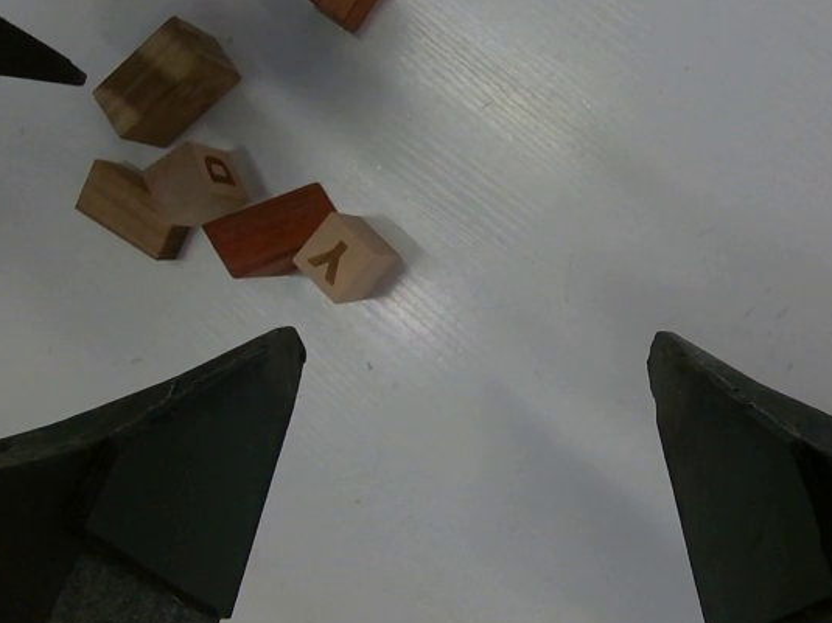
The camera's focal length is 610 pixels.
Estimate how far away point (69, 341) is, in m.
0.341
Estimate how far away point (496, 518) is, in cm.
28.8
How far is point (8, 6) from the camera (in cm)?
34.7
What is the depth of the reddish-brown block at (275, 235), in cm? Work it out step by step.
Actual size ≈ 3.6 cm
Opposite edges: (263, 203), (290, 272)
Size in the image = √((290 − 263)² + (272 − 203)²) = 74 px
Distance from the camera = focal length × actual size / size in the image = 610 × 3.6 / 74 = 29.7 cm
